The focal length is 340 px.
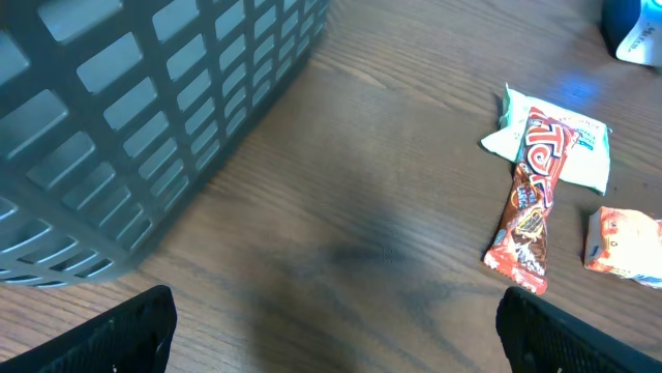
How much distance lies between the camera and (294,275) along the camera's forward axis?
0.257 metres

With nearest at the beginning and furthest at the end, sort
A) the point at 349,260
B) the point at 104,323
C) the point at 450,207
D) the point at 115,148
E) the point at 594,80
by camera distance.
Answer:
the point at 104,323 → the point at 115,148 → the point at 349,260 → the point at 450,207 → the point at 594,80

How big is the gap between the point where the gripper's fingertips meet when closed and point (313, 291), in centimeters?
16.5

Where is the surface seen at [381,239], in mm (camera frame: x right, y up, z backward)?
(39, -44, -281)

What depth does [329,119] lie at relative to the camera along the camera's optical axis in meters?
0.335

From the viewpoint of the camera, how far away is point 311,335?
23.9cm

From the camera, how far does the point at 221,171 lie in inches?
11.44

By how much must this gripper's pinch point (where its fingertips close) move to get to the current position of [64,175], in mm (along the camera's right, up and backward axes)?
(-106, 38, -37)

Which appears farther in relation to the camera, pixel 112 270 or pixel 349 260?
pixel 349 260

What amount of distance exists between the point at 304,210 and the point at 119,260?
0.136 m

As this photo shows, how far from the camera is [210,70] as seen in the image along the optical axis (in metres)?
0.188

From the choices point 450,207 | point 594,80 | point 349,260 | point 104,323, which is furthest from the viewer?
point 594,80

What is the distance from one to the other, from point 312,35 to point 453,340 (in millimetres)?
288

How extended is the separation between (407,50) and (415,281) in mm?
277

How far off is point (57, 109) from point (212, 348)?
17.5 cm

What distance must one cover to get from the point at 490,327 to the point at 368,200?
0.454 feet

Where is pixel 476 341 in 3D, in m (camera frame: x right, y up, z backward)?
(0.107, -0.116, -0.251)

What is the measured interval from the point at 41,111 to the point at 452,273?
0.894 ft

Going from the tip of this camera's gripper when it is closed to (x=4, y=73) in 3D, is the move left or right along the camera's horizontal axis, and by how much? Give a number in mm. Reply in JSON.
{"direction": "left", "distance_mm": 94}

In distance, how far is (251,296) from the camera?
246mm

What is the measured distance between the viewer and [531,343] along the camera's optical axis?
2.97 inches

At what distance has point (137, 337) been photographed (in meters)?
0.081

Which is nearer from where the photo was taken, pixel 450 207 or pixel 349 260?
pixel 349 260

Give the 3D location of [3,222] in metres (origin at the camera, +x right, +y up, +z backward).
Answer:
(-0.121, -0.013, -0.122)

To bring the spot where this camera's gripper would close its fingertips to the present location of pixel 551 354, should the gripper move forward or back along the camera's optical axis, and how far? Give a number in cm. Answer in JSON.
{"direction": "back", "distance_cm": 2.7}

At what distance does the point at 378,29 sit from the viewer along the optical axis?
1.365 ft

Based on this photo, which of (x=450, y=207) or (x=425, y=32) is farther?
(x=425, y=32)
